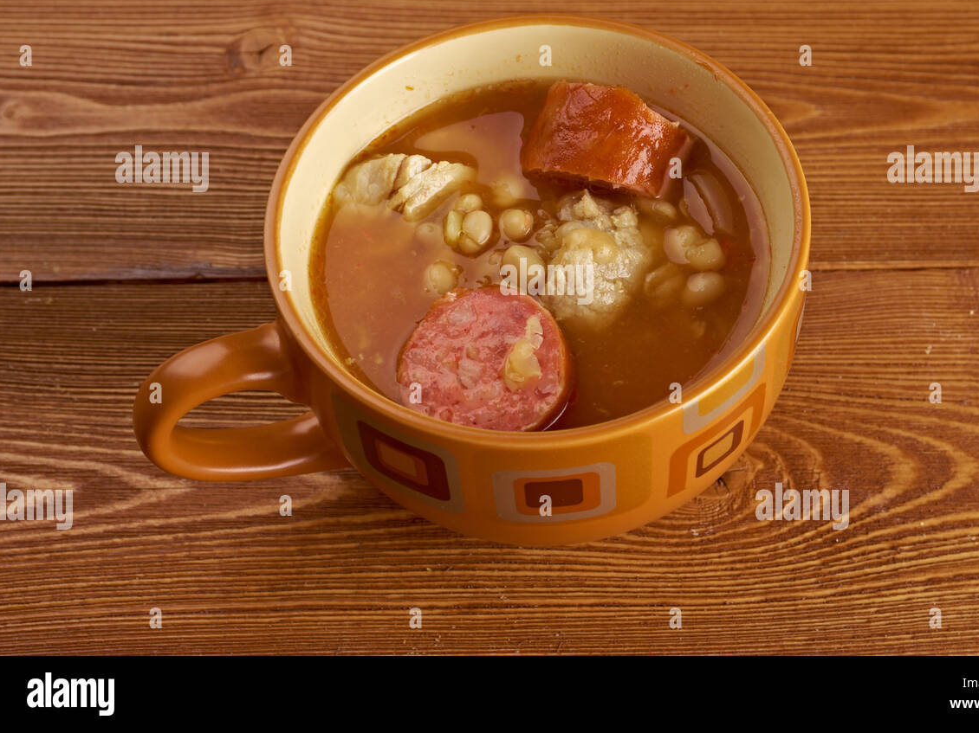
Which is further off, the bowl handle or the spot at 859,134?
The spot at 859,134.
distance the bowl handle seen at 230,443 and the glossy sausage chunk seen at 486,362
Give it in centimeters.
About 6.6cm.
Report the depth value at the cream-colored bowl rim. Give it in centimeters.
About 38.5cm.
